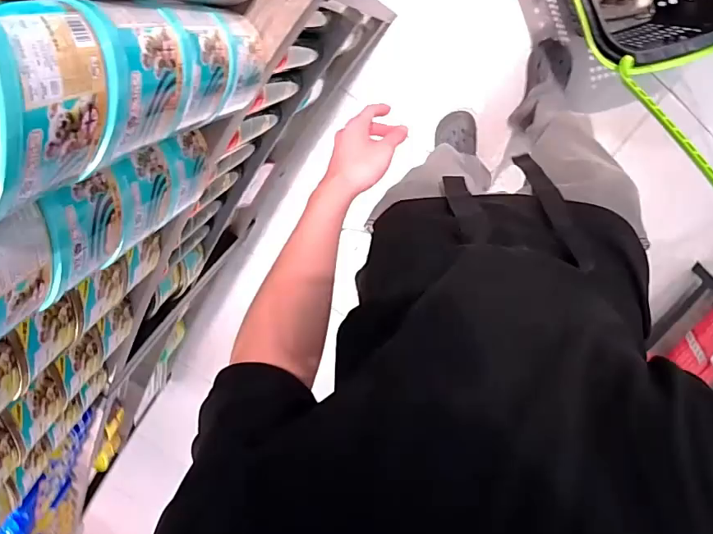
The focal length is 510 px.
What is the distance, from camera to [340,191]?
1.757 feet

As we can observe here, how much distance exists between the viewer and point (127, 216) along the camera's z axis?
45.8cm

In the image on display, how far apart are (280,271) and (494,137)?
3.440 ft

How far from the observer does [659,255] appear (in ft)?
4.83

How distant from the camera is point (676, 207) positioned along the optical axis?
1.38 metres

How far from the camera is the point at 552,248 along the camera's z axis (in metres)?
0.49

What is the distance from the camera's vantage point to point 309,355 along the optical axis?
0.48 metres

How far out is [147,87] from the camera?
330mm

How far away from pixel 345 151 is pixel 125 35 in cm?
30.3

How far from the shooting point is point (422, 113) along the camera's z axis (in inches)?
54.40

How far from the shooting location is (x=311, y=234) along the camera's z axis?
19.99 inches

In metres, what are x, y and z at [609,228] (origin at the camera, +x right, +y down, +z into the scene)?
(0.309, -0.047, 0.564)

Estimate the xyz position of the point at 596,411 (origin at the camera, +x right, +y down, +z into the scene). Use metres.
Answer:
(0.131, 0.084, 0.254)

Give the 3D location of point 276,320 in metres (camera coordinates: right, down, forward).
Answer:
(-0.074, 0.049, 0.464)
